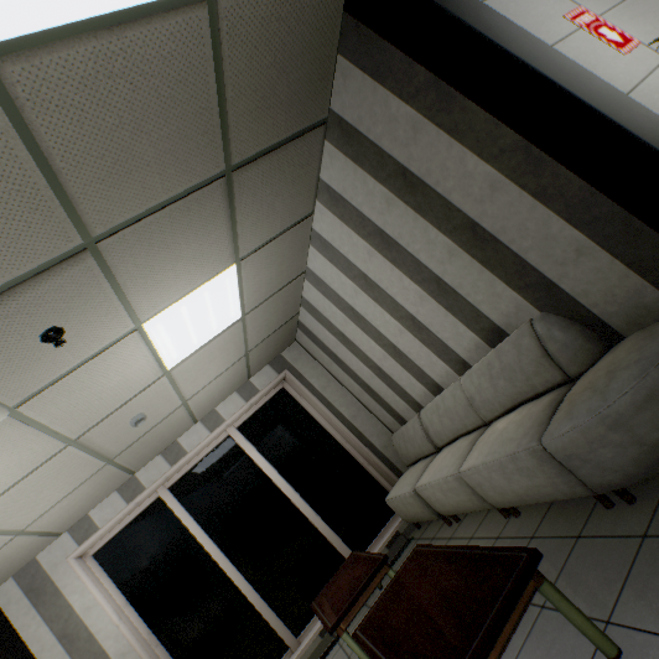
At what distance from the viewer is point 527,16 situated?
2.32 metres

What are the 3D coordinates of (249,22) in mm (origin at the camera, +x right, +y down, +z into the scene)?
(-410, -1600, 2151)

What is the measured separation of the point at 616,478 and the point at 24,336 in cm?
358

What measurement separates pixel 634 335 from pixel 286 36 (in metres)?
2.75

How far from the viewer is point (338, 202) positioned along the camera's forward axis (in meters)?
3.74

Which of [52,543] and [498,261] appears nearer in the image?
[498,261]

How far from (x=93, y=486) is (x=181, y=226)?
3591 mm

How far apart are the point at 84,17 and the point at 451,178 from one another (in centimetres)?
211

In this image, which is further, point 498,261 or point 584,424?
point 498,261

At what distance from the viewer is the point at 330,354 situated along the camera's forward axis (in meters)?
6.02

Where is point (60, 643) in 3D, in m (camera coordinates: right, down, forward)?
(-3.04, 3.57, 4.50)

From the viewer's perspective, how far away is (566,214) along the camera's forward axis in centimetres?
231

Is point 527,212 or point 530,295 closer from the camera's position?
point 527,212

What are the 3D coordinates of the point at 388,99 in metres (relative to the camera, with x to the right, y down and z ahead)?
(0.41, -1.55, 2.73)

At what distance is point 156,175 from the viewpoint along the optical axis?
237cm

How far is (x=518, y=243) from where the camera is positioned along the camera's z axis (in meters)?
2.65

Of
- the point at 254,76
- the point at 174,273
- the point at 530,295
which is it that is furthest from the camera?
the point at 174,273

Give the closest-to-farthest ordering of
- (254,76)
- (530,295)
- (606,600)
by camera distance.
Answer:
(606,600) < (254,76) < (530,295)

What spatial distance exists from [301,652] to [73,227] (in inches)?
203

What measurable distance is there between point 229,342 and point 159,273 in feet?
6.09

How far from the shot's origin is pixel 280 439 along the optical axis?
20.0ft

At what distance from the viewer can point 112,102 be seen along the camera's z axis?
6.29ft

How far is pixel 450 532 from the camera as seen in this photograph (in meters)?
4.30
